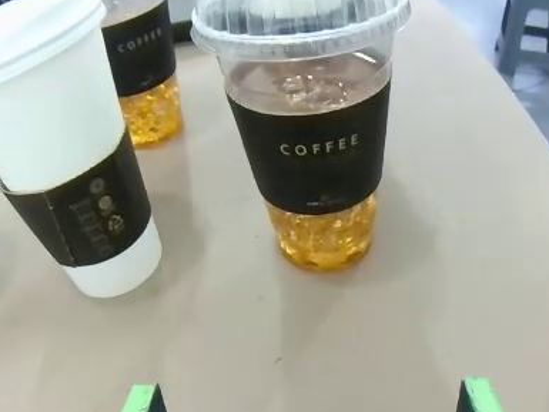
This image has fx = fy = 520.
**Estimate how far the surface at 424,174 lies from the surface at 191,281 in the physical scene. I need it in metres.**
0.167 m

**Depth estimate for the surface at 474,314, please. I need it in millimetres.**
249 mm

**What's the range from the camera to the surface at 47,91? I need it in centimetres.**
20.3 cm

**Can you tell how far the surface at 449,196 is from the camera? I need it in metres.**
0.318 m

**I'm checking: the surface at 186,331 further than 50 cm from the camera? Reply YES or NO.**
NO

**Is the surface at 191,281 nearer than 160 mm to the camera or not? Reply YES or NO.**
NO

